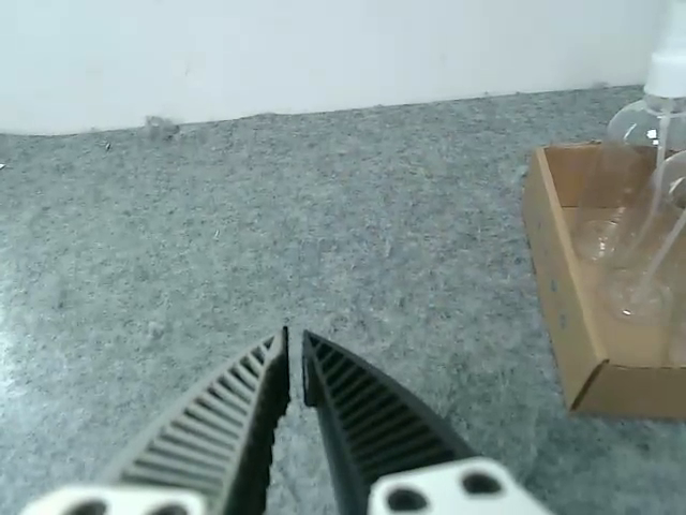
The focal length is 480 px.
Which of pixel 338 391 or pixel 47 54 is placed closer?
pixel 338 391

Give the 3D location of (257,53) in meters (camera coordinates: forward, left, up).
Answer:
(0.490, 0.086, 0.211)

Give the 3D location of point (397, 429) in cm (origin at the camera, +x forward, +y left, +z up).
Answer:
(9.2, -1.0, -3.2)

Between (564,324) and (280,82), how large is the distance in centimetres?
37.9

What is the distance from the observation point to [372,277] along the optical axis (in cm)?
34.1

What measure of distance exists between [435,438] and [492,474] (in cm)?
1.3

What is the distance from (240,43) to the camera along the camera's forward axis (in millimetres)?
486

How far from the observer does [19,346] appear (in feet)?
1.064

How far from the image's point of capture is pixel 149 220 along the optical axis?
40.6cm

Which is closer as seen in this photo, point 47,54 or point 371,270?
point 371,270

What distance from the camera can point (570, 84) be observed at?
0.499 meters

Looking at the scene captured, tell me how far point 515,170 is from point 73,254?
368 millimetres

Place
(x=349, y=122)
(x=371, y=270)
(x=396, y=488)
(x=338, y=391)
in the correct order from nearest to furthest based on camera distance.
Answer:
(x=396, y=488) → (x=338, y=391) → (x=371, y=270) → (x=349, y=122)

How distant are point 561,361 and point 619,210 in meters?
0.117

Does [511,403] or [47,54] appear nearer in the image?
[511,403]

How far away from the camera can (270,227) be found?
0.382m

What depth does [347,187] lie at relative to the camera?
0.413 m

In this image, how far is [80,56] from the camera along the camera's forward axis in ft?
1.630

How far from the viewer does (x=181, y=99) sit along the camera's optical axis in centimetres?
52.5

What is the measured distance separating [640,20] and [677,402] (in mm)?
386

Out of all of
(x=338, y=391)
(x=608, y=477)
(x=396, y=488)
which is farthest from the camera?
(x=608, y=477)

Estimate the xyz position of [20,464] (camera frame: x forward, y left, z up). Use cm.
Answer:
(27.1, 18.1, -11.4)

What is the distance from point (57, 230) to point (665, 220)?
17.60 inches
